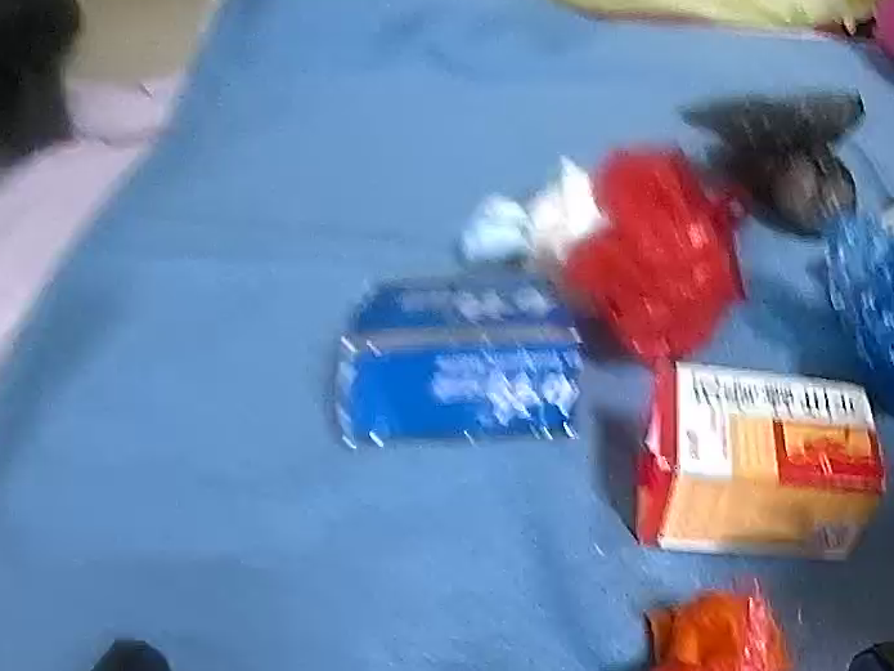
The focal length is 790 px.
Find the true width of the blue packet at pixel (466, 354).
~8.8 cm
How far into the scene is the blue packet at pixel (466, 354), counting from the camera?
~28.4 cm
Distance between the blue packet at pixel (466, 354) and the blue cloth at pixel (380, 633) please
~10.3 cm
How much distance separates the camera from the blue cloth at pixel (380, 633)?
~24.6 cm
